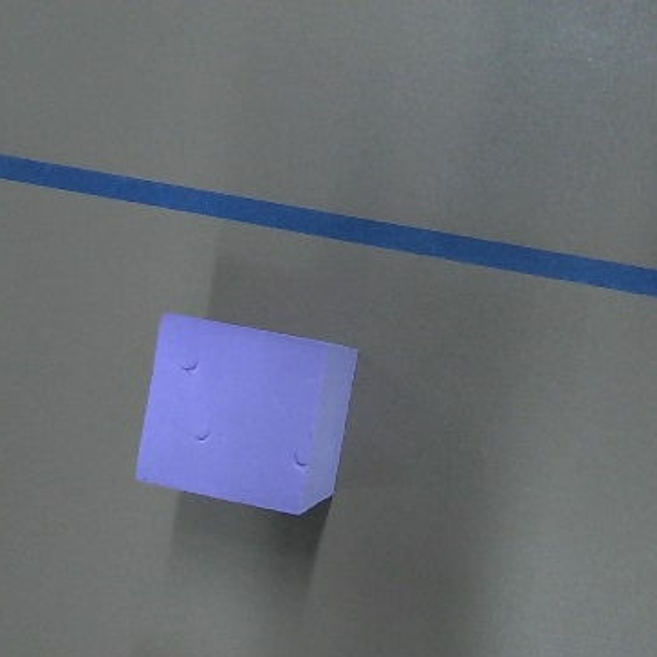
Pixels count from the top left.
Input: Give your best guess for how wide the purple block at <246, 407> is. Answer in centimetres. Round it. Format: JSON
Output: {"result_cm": 7}
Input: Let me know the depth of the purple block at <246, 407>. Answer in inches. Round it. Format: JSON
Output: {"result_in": 11}
